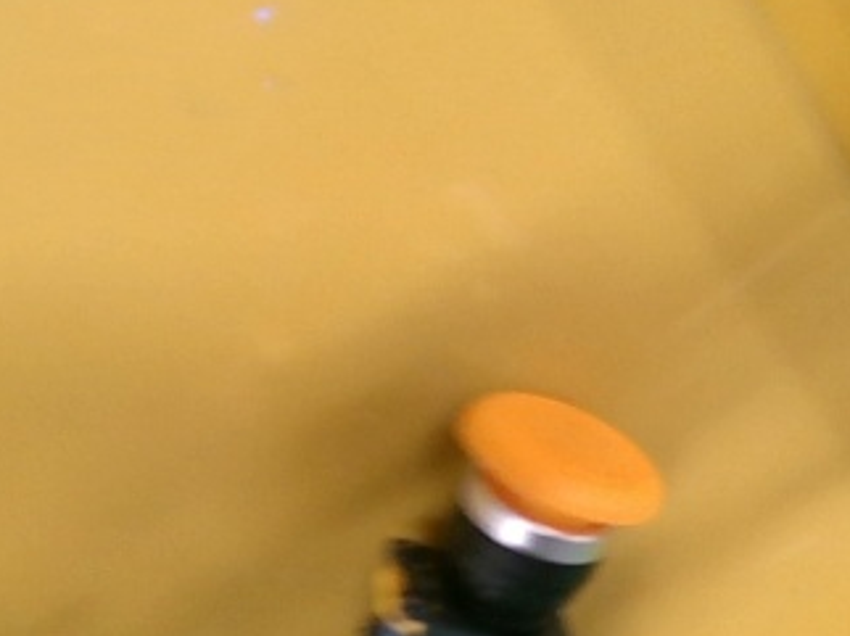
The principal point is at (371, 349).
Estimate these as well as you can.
<question>Roughly where is the yellow button relative to the camera, in cm? Use x right, y down, z forward for the axes and give x, y, z.</question>
<answer>(3.0, 1.8, 17.8)</answer>
